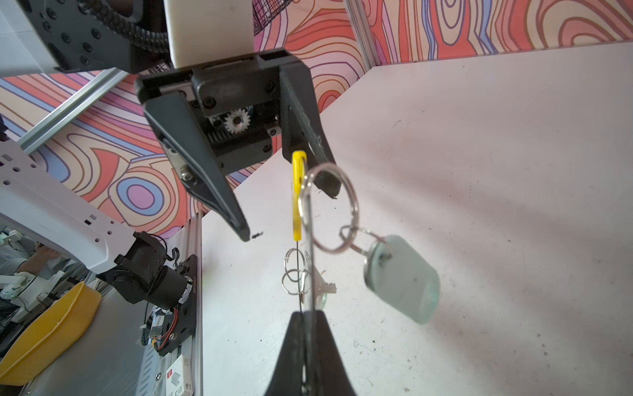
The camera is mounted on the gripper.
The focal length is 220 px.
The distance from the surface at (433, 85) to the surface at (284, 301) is 49.2 cm.
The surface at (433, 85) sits 46.5 cm from the camera.
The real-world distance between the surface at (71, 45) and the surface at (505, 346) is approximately 39.5 cm.
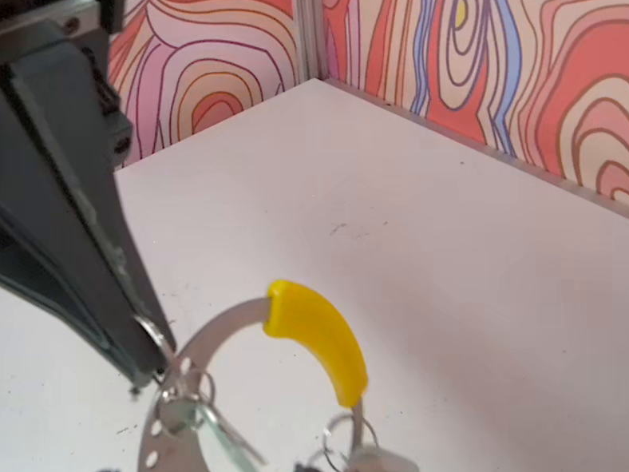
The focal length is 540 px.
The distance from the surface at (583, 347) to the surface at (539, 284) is 6.6 cm.
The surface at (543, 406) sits 43.8 cm from the camera.
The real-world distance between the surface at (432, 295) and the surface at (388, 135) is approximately 27.8 cm.
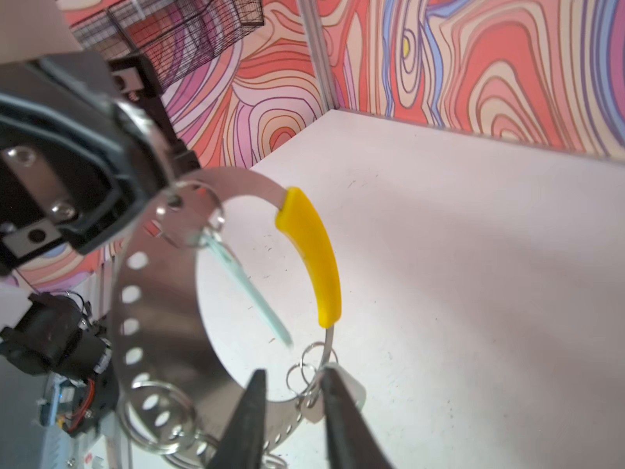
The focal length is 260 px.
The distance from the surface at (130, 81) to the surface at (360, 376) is 31.6 cm.
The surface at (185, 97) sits 60.4 cm from the camera.
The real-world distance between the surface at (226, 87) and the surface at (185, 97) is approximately 10.4 cm.
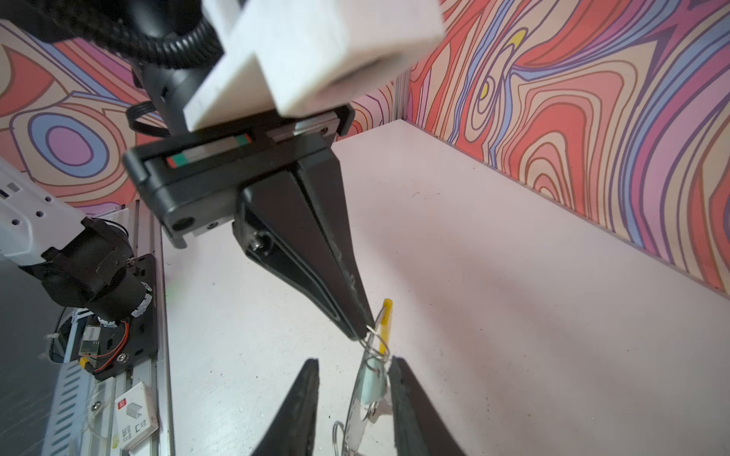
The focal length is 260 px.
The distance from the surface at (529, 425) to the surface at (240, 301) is 40.0 cm.
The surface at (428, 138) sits 72.8 cm from the camera.
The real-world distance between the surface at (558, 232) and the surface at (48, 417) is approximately 78.4 cm.
